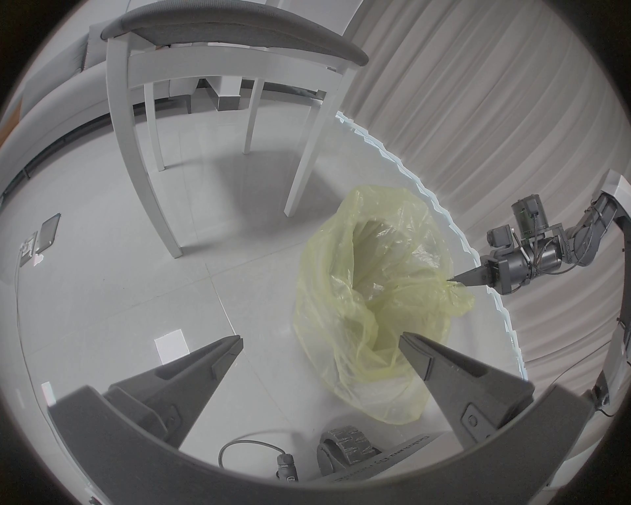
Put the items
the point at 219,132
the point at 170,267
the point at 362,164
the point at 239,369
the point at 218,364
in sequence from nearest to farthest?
the point at 218,364
the point at 239,369
the point at 170,267
the point at 219,132
the point at 362,164

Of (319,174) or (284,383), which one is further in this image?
(319,174)

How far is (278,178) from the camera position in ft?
1.963

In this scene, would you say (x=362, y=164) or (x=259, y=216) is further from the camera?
(x=362, y=164)

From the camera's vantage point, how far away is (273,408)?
0.260m

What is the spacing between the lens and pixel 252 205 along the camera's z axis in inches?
19.41

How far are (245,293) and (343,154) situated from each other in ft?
3.111

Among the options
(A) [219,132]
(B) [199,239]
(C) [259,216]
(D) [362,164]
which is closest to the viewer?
(B) [199,239]

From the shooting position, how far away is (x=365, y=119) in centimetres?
130.7

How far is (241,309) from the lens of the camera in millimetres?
342

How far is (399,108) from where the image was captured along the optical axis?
1059 mm

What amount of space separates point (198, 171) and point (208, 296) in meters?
0.443

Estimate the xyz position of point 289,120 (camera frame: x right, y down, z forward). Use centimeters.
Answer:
(-17.6, -89.2, 96.1)

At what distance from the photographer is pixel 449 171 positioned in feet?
3.208

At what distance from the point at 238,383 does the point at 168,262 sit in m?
0.309

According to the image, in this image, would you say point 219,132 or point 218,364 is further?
point 219,132

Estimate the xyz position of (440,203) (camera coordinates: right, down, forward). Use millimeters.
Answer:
(952, -384, 1097)

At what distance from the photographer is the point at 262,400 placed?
26.2 centimetres

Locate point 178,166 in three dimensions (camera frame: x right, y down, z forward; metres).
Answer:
(-0.490, -0.309, 0.462)

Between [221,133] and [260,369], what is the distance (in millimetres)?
936

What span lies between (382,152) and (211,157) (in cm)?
133.7

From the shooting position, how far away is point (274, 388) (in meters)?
0.284

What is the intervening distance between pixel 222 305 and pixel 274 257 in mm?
174
